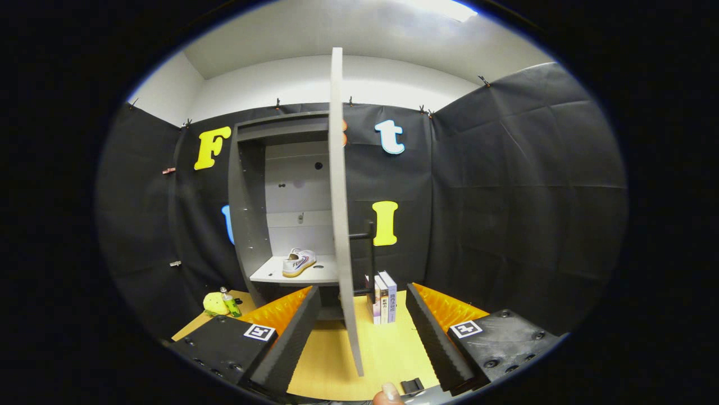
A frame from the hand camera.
Query: Of the two, the spot at pixel (474, 170) and the spot at pixel (360, 218), which one is farther back?
Result: spot at pixel (360, 218)
Query: At which pixel can you see the shoe cabinet, and how far away, in mm? Answer 'n/a' if you can't see it.
Result: (255, 225), 650 mm
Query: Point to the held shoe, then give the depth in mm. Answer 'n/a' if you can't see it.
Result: n/a
Query: Quick one: depth of the spot at pixel (465, 291) in mm? No need to be exact. Leave out the unit.
Result: 860
